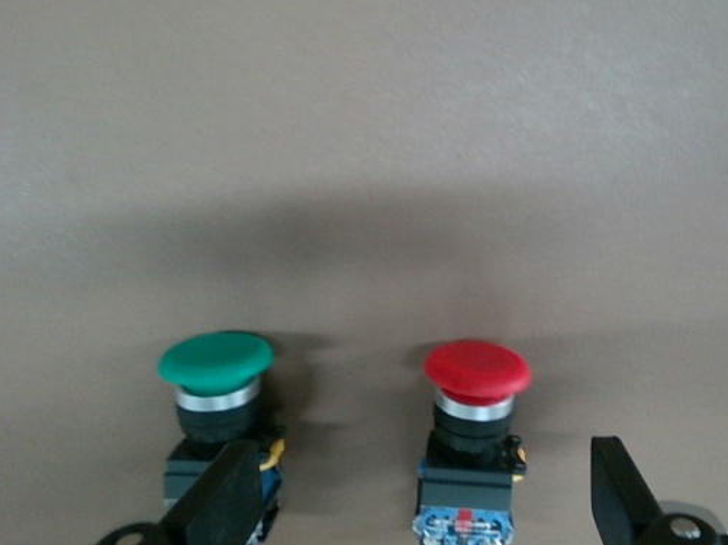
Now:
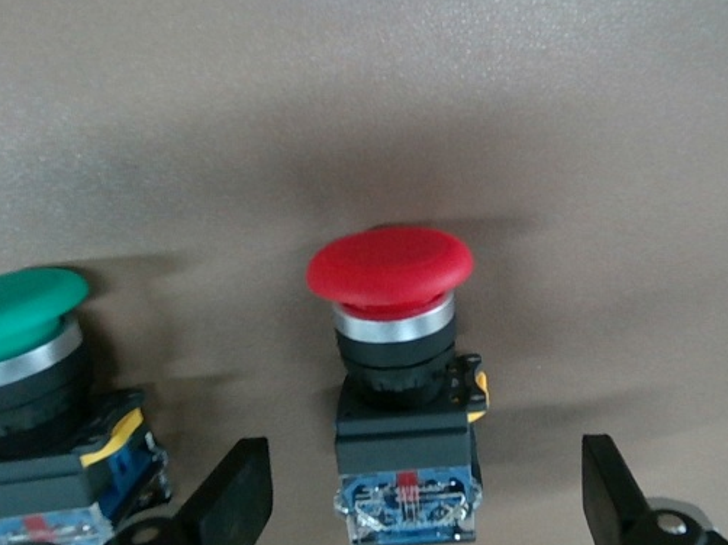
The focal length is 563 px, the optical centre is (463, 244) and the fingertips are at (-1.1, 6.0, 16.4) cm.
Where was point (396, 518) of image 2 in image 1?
[451, 543]
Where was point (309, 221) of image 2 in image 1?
[423, 326]
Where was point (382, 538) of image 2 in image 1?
out of view
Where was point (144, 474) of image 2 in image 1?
[272, 488]
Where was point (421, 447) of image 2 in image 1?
[478, 494]
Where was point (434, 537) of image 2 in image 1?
out of view
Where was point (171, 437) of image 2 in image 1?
[292, 463]
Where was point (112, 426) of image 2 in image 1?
[270, 448]
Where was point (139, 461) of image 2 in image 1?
[271, 478]
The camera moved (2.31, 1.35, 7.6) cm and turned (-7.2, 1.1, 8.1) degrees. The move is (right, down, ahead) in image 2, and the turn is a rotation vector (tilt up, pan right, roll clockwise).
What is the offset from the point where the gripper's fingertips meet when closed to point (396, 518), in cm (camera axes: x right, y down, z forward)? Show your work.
Match in image 1: (451, 543)
Lens distortion: small
With the camera's turn undone = (451, 543) rotated by (7.2, -1.1, -8.1) degrees = (476, 457)
Shift in x = 476 - 396 = 80 px
Pixels from centre = 476 - 463 = 13 px
Depth = (focal length * move right - pixels from centre * move ahead) / shift = (563 * 2.31 - 13 * 7.6) / 80 = (1300.53 - 98.8) / 80 = 1201.73 / 80 = 15.0 cm
Right of the camera = (x - centre x) * depth / focal length = (396 - 463) * 15.0 / 563 = -1.8 cm
Down from the camera = (y - centre y) * depth / focal length = (518 - 244) * 15.0 / 563 = 7.3 cm
From the fingertips = (right, down, depth) - fingertips = (-1.8, 7.3, 15.0) - (-1.1, 6.0, 16.4) = (-0.7, 1.3, -1.4) cm
Is that point where the fingertips would close? maybe
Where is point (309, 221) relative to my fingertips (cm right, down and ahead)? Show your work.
Match in image 1: (423, 326)
Lens distortion: small
With the camera's turn undone = (423, 326) rotated by (7.2, -1.1, -8.1) degrees = (420, 260)
Shift in x = 420 - 309 = 111 px
Pixels from centre = 420 - 463 = -43 px
Depth = (focal length * move right - pixels from centre * move ahead) / shift = (563 * 2.31 - (-43) * 7.6) / 111 = (1300.53 - (-326.8)) / 111 = 1627.33 / 111 = 14.7 cm
Right of the camera = (x - centre x) * depth / focal length = (309 - 463) * 14.7 / 563 = -4.0 cm
Down from the camera = (y - centre y) * depth / focal length = (221 - 244) * 14.7 / 563 = -0.6 cm
From the fingertips = (right, down, depth) - fingertips = (-4.0, -0.6, 14.7) - (-1.1, 6.0, 16.4) = (-2.9, -6.6, -1.7) cm
Is that point where the fingertips would close? no
